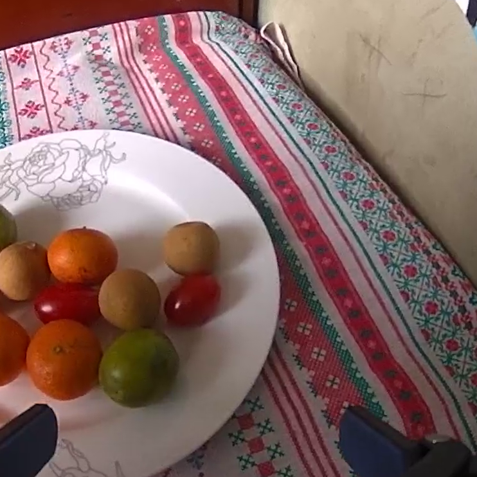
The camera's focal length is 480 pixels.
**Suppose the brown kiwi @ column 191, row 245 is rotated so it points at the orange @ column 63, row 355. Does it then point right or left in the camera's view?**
left

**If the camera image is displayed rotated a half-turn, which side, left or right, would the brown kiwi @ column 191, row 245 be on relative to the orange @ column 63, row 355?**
left

